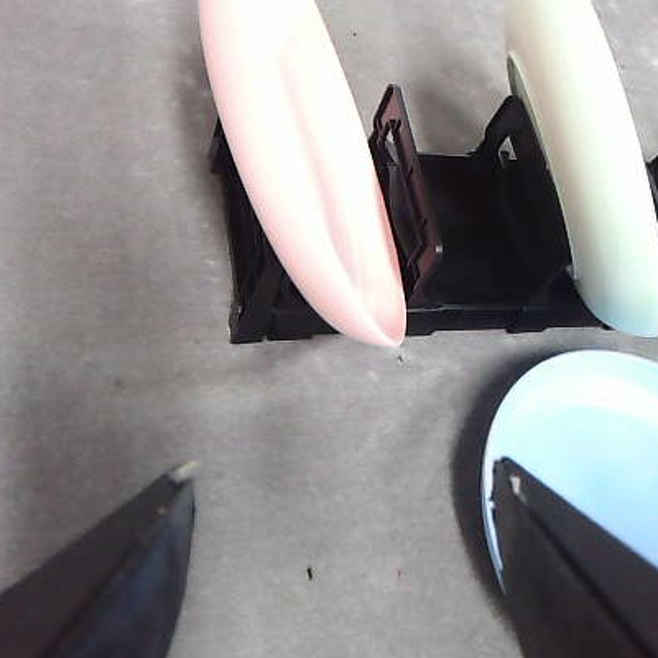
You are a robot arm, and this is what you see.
**Question:** Which way should a virtual pan shift the view, left or right, so that the rack at pixel x=464, y=239 drifts toward the edge?
**Answer:** left

**Question:** With 12 o'clock as straight ahead, which is closer to the direction of the rack at pixel x=464, y=239 for a viewer in front of the camera looking back at it: 9 o'clock or 3 o'clock?
**Answer:** 9 o'clock

